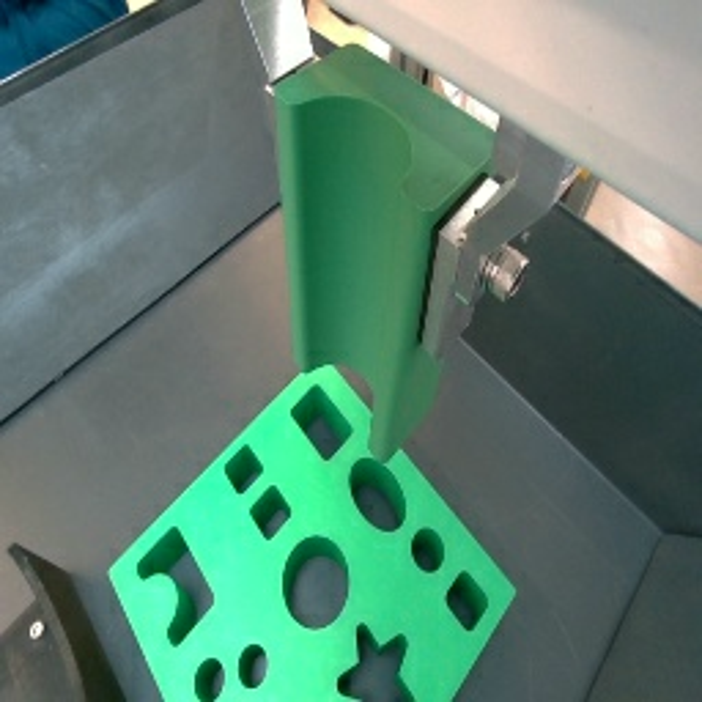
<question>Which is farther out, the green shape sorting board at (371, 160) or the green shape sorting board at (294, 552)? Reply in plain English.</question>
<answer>The green shape sorting board at (294, 552), by depth.</answer>
